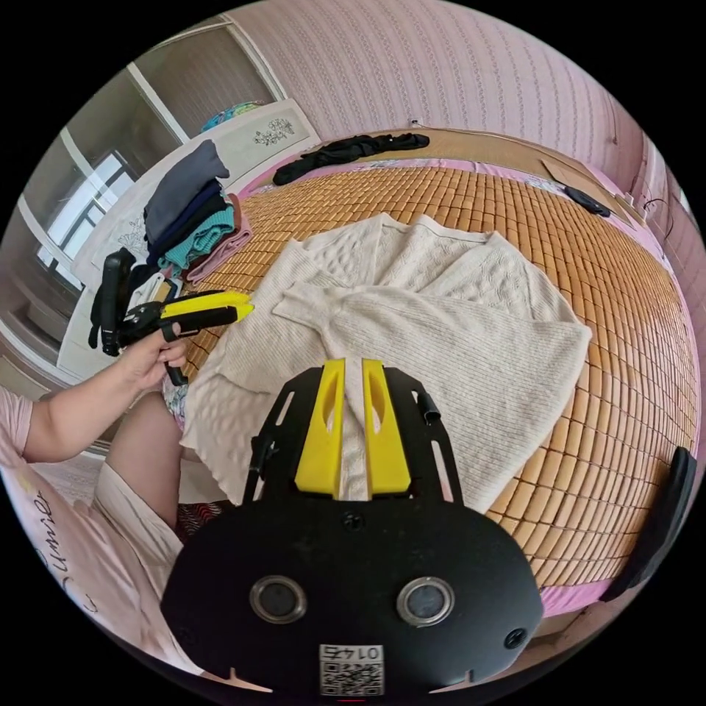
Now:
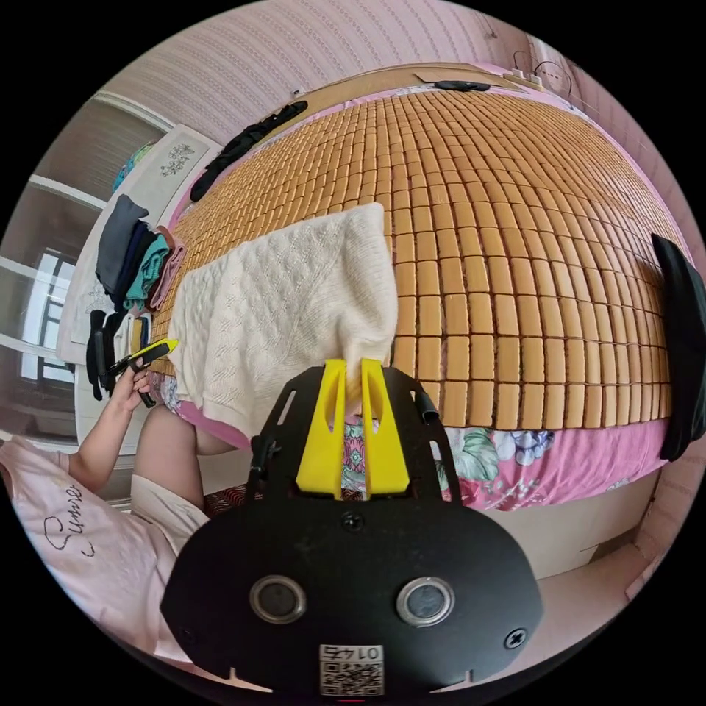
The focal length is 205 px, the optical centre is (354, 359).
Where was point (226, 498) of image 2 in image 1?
[197, 514]
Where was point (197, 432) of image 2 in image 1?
hidden
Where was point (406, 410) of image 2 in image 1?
on the gripper
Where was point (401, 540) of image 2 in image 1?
on the gripper
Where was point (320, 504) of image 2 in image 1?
on the gripper
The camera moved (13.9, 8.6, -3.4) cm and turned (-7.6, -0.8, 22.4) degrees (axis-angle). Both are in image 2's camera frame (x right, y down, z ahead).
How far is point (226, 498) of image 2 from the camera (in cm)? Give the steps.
Match in image 1: (197, 514)
Lens distortion: too large to triangulate
Depth by eye ≈ 42.4 cm
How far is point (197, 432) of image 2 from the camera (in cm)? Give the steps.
Match in image 1: hidden, so can't triangulate
Depth by eye ≈ 46.8 cm
